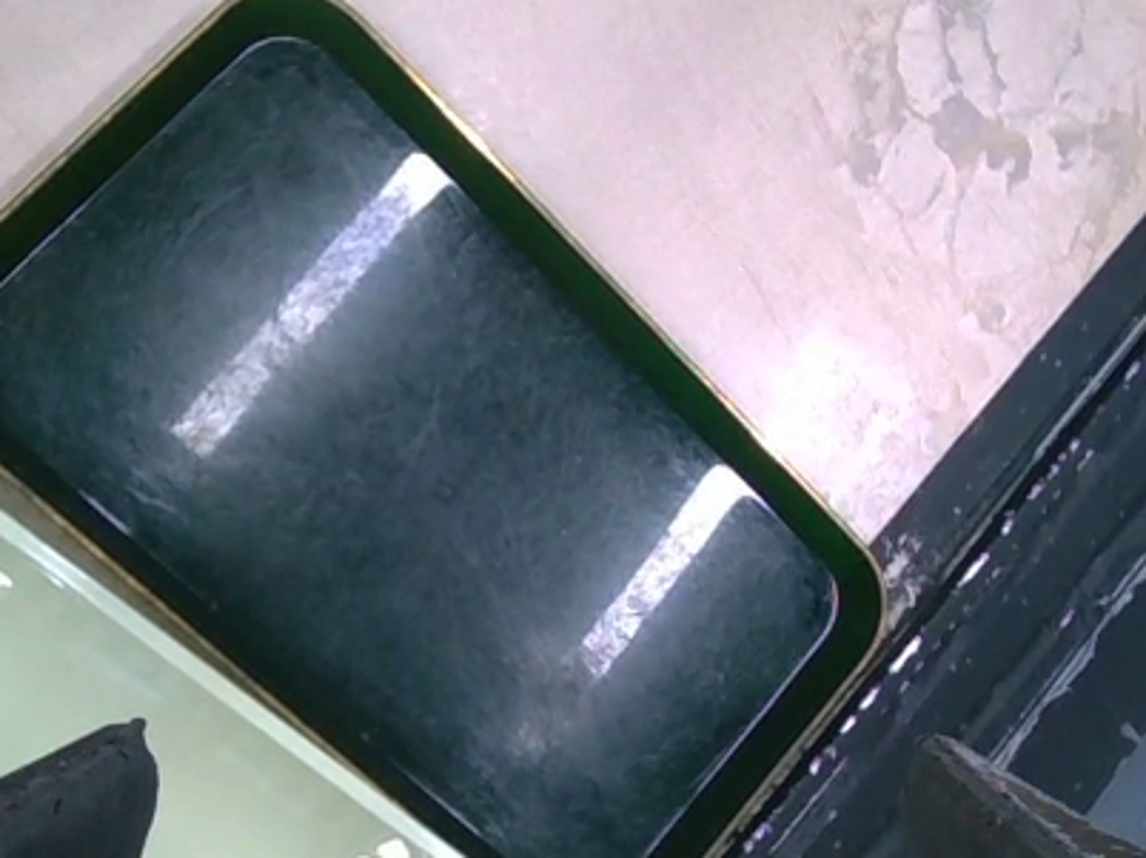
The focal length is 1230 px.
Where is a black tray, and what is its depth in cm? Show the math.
Pixel: (277, 343)
Opposite edges: (71, 152), (782, 760)
Apparent size = √((782 - 71)² + (760 - 152)²) = 936 px
Actual size ≈ 31.9 cm
Depth = focal length × actual size / apparent size = 1230 × 31.9 / 936 = 41.9 cm
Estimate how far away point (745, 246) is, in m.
0.462
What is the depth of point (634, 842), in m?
0.455
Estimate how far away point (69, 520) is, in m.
0.379
